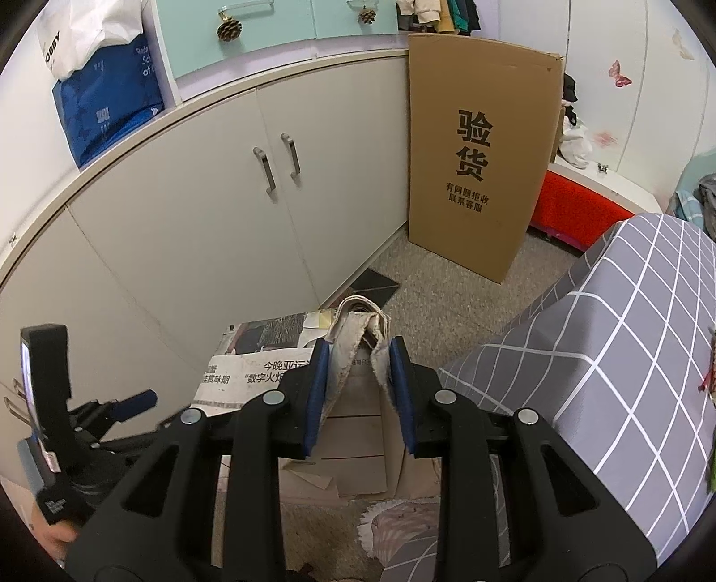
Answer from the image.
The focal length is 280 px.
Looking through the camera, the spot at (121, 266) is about 13 inches away.
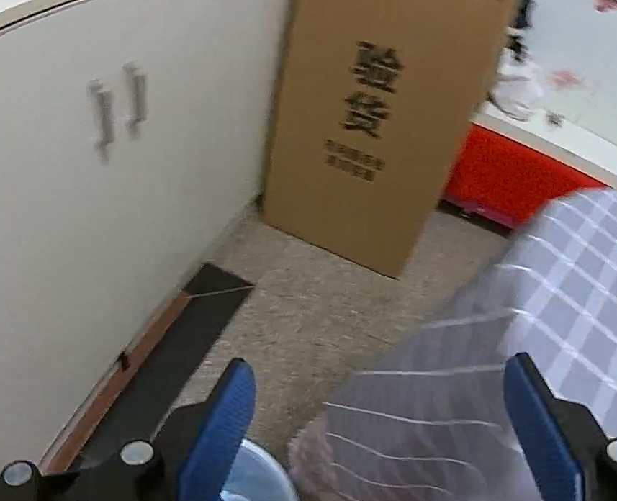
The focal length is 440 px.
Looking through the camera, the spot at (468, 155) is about 50 inches away.
